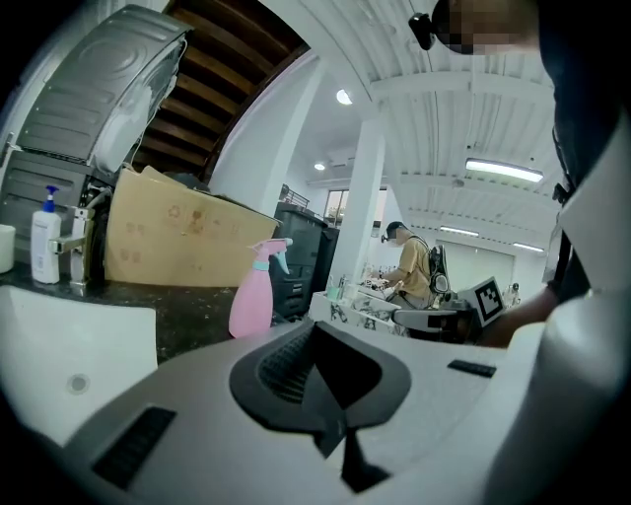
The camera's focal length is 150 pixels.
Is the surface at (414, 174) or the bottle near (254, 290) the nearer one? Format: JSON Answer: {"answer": "bottle near (254, 290)"}
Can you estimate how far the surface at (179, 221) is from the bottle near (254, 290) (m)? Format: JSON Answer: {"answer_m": 0.30}
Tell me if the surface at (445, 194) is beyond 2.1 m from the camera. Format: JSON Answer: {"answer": true}
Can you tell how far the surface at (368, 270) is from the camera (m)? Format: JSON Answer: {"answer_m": 1.98}
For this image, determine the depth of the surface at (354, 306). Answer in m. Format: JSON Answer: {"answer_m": 1.12}
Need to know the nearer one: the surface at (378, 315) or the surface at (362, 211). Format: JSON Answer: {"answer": "surface at (378, 315)"}
